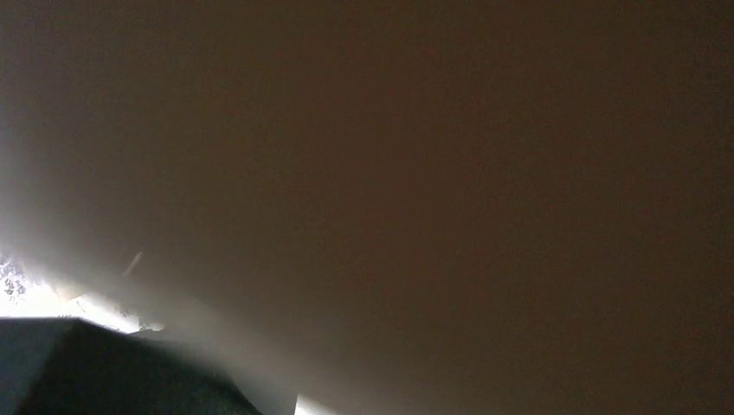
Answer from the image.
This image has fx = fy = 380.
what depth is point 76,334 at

1.3 in.

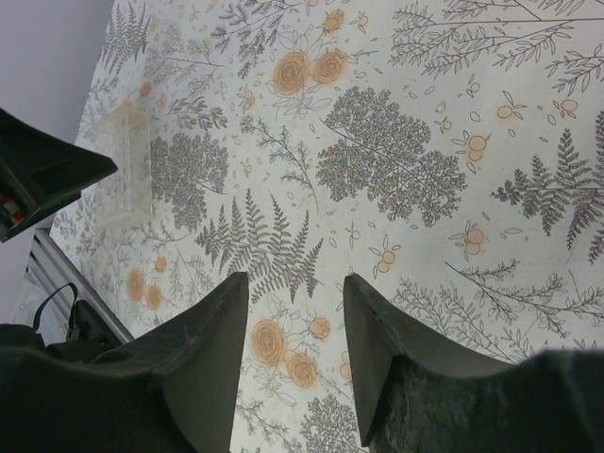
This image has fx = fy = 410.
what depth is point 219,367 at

3.7 in.

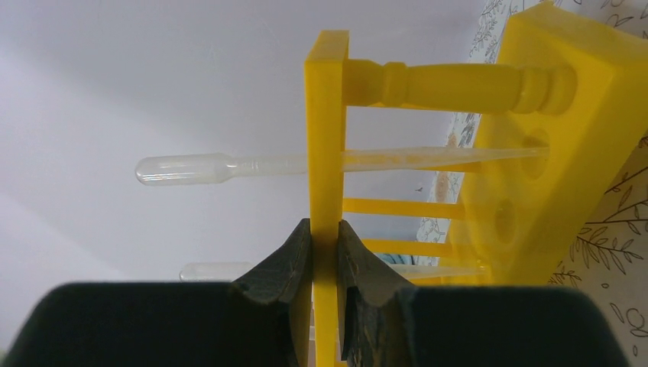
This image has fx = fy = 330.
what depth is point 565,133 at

3.8 in.

